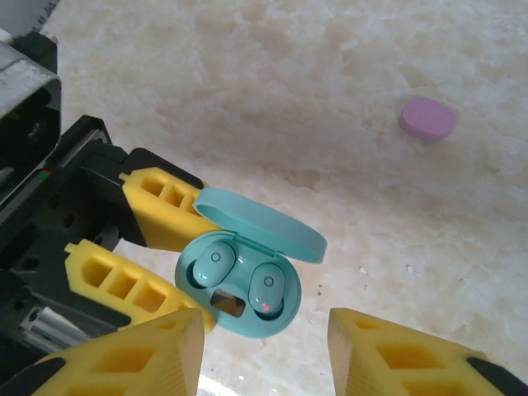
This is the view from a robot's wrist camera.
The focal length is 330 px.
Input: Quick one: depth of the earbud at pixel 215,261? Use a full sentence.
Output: From where the picture was taken, the earbud at pixel 215,261 is about 14.2 centimetres away.
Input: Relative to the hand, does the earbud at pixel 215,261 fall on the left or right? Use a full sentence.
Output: To center on the earbud at pixel 215,261, the arm must translate left.
